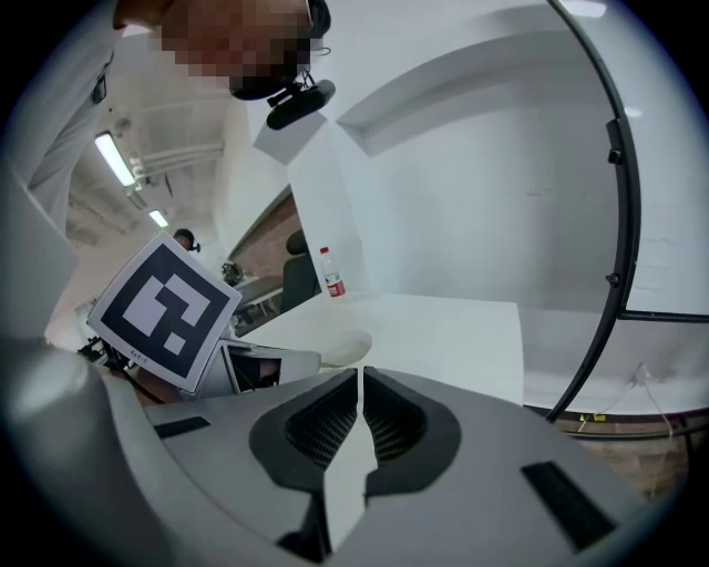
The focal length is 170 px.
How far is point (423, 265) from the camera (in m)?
0.664
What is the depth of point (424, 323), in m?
0.386
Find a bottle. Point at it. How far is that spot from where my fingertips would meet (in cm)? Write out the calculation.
Where the fingertips would meet: at (346, 363), depth ~ 10.7 cm
Bottle: at (336, 286), depth ~ 60.4 cm
Forward = object depth - fingertip depth = 60.4 - 10.7 = 49.7 cm
Right of the fingertips ~ -6.9 cm
Down from the fingertips ~ -4.7 cm
Straight-line distance = sqrt(forward**2 + right**2 + down**2) = sqrt(49.7**2 + (-6.9)**2 + (-4.7)**2) = 50.4 cm
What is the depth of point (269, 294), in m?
1.333
